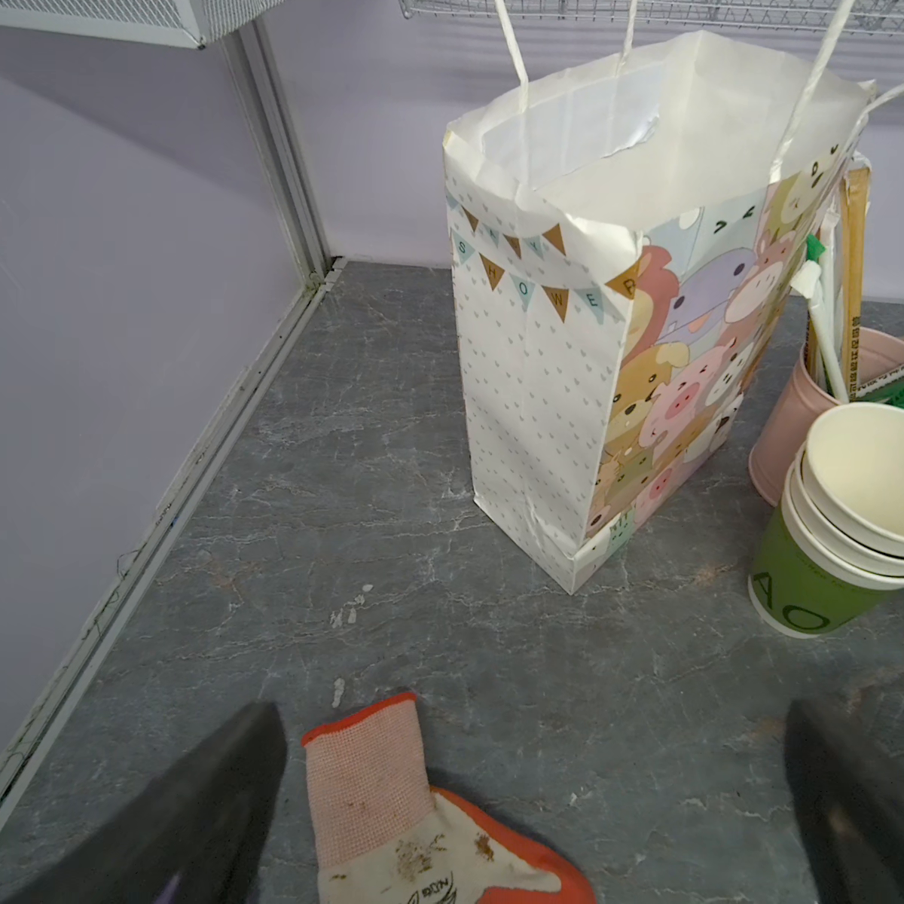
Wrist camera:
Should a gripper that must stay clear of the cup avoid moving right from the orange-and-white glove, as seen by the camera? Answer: Yes
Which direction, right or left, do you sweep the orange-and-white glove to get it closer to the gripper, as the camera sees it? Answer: Right
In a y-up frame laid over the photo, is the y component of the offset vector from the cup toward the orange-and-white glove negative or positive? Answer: Negative
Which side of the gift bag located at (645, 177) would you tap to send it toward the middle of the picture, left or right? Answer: Right
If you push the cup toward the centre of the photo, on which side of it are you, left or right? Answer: Right
